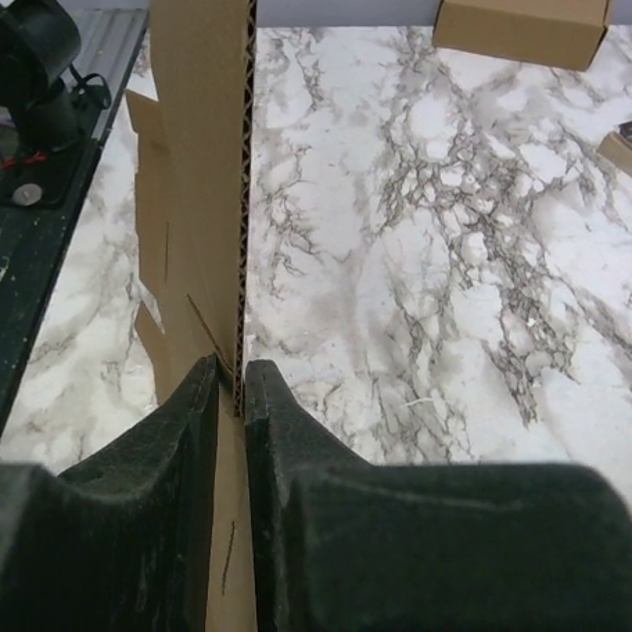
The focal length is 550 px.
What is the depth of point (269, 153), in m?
0.57
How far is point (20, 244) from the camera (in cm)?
50.4
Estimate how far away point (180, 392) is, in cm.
11.5
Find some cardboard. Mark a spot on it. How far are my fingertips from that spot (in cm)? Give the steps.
Where the fingertips would meet: pixel (234, 369), depth ~ 14.9 cm
Cardboard: pixel (538, 21), depth ~ 60.8 cm
Forward = object depth - fingertip depth = 60.8 - 14.9 = 45.9 cm
Right of the fingertips ~ 32.2 cm
Down from the fingertips ~ -33.4 cm
Distance = sqrt(forward**2 + right**2 + down**2) = sqrt(45.9**2 + 32.2**2 + (-33.4)**2) = 65.3 cm
